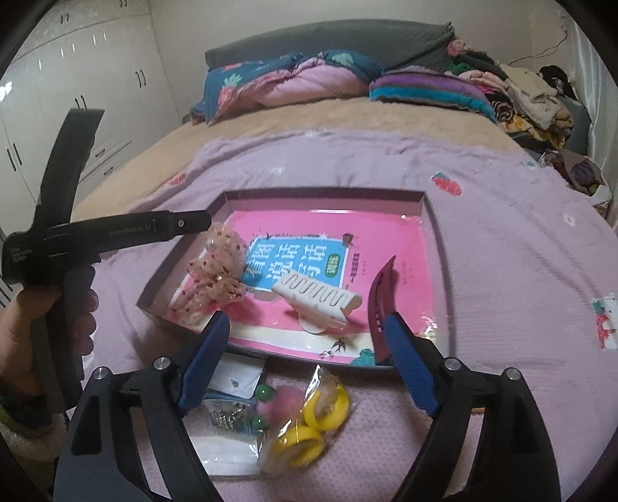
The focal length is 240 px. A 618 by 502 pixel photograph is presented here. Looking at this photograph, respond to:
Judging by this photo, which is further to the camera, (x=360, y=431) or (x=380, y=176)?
(x=380, y=176)

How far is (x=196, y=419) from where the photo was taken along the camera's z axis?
0.154 m

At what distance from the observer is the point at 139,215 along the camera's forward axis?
115 mm

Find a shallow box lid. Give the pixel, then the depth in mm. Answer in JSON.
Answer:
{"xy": [436, 231], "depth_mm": 229}

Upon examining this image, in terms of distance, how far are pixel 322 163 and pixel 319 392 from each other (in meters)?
0.394

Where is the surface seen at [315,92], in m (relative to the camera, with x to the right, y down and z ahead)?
(0.042, -0.817, 1.006)

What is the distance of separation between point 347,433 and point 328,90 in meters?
1.296

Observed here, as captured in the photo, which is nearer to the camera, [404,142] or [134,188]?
[404,142]

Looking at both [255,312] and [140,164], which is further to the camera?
[140,164]

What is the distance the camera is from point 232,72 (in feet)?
3.223

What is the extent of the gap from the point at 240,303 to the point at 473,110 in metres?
1.195

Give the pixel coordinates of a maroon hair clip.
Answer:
(381, 309)

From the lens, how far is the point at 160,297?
9.46 inches

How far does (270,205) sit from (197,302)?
185mm

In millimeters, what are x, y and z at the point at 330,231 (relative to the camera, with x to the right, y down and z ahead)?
(30, -28, 298)

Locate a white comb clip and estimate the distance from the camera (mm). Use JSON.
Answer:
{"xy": [320, 299], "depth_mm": 182}

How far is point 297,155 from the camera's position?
0.473 m

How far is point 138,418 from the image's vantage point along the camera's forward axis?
0.147 meters

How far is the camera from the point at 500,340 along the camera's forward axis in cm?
15.4

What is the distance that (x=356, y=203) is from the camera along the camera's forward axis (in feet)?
1.029

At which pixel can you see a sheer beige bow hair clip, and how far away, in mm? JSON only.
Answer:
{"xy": [215, 275], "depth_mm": 239}
